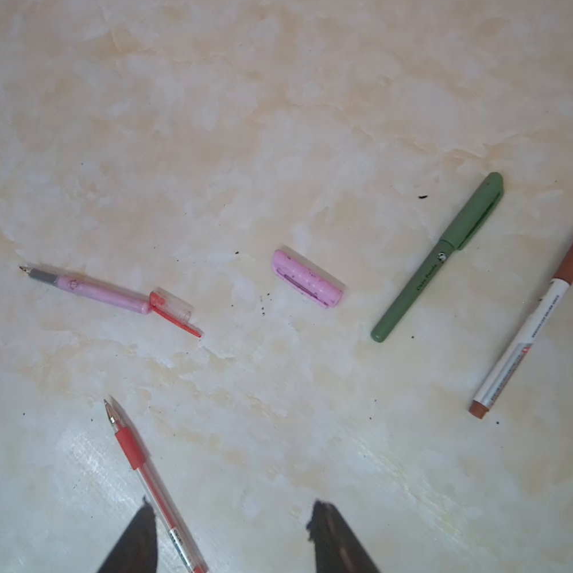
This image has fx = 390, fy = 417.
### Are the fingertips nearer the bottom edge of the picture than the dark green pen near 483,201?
Yes

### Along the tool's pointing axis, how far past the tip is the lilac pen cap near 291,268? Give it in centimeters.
20.3 centimeters

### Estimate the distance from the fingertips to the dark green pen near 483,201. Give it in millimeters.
273 millimeters

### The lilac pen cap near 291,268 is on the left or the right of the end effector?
Right

